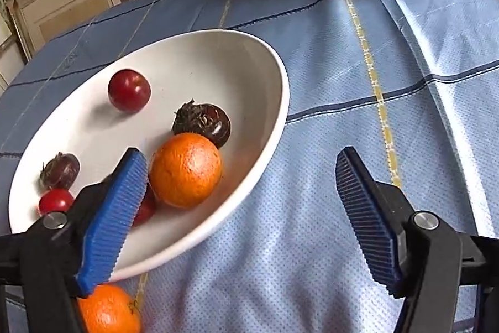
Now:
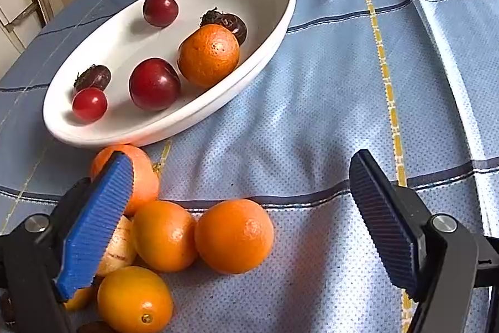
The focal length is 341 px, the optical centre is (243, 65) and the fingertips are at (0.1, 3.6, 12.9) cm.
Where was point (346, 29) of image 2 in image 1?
[350, 123]
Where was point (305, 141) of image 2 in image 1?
[303, 286]
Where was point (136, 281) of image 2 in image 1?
out of view
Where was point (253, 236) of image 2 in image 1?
out of view
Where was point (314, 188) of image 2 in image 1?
out of view
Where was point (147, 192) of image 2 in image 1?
out of view
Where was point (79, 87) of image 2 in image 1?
[45, 181]
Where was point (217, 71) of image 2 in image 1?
[197, 197]
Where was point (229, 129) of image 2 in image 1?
[213, 260]
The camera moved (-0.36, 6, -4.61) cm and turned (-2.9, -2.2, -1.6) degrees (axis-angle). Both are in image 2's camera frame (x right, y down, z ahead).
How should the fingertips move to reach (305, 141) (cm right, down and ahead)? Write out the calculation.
In image 1: (303, 286)
Lens distortion: too large to triangulate
Depth by eye ≈ 19.5 cm
Right of the camera ≈ 3.7 cm
Down from the camera ≈ 4.5 cm
Offset = (right, down, depth) - fingertips = (3.7, 4.5, 19.5) - (0.1, 3.6, 12.9) = (3.6, 0.9, 6.6) cm
Between the fingers? no
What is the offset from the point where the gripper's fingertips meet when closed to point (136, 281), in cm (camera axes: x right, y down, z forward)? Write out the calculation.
In image 1: out of view, so can't triangulate
Depth by eye ≈ 12.7 cm
Right of the camera ≈ -4.8 cm
Down from the camera ≈ 9.8 cm
Offset = (right, down, depth) - fingertips = (-4.8, 9.8, 12.7) - (0.1, 3.6, 12.9) = (-4.9, 6.2, -0.2) cm
Between the fingers? no
